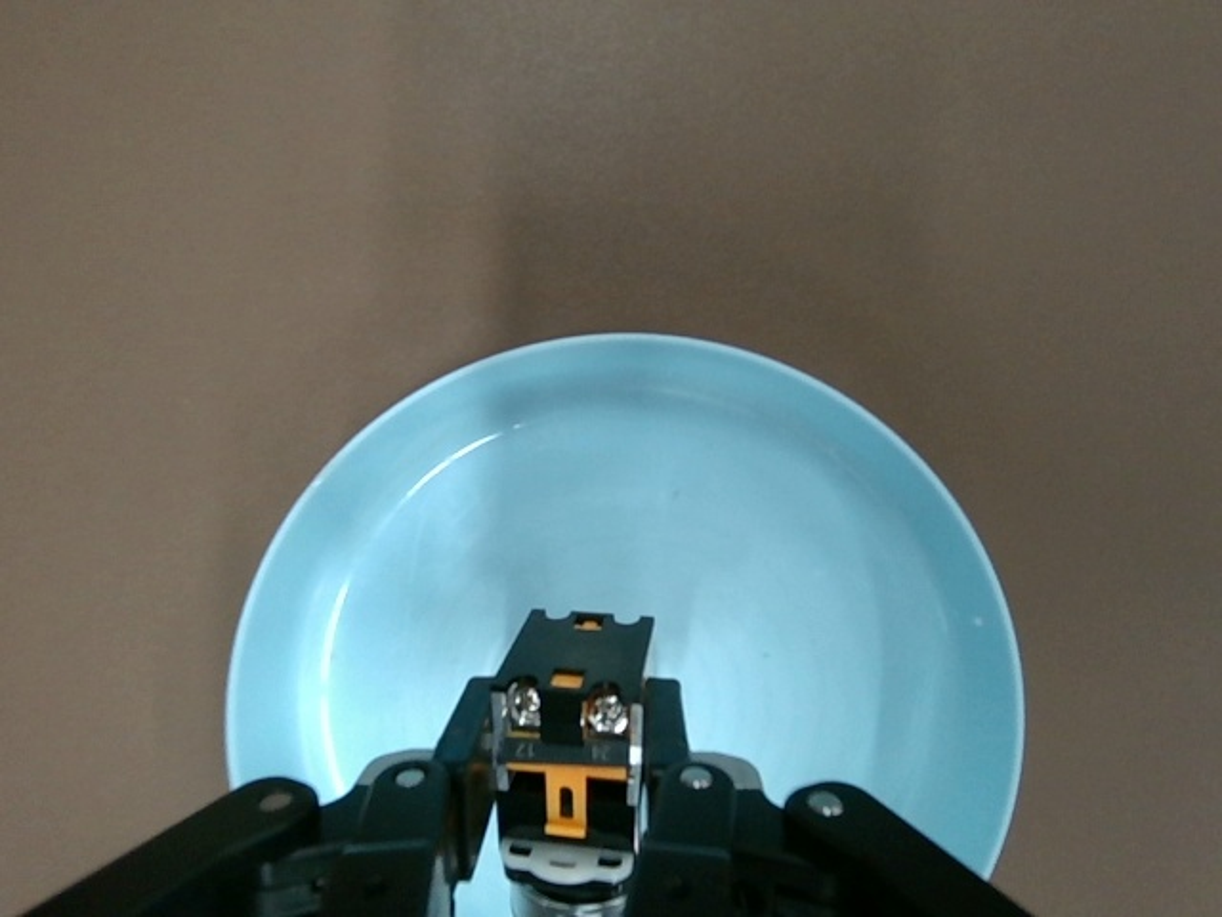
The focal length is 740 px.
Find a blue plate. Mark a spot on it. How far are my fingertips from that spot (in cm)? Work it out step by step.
Where the fingertips would meet: pixel (570, 746), depth ≈ 16.4 cm
Blue plate: pixel (684, 482), depth ≈ 18.5 cm
Ahead = object depth - fingertip depth = 18.5 - 16.4 = 2.1 cm
Right of the fingertips ≈ 2.7 cm
Down from the fingertips ≈ -5.8 cm
Distance = sqrt(ahead^2 + right^2 + down^2) = sqrt(2.1^2 + 2.7^2 + (-5.8)^2) = 6.7 cm
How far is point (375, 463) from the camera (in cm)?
17.3
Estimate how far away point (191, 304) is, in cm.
18.3
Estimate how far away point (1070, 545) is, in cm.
19.1
